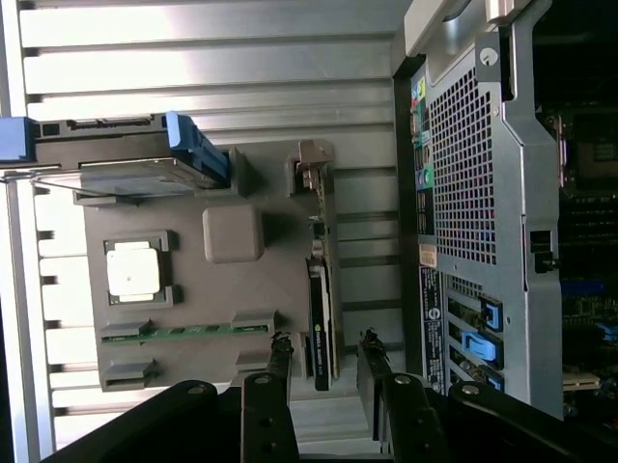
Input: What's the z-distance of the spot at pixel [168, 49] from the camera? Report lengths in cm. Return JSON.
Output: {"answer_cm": 33.1}
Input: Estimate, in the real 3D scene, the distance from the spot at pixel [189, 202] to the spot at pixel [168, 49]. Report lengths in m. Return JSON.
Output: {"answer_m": 0.136}
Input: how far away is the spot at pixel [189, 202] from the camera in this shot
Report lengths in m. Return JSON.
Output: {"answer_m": 0.329}
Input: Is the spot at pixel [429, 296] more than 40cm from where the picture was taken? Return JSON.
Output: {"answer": false}
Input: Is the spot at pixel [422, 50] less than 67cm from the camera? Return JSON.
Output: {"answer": true}
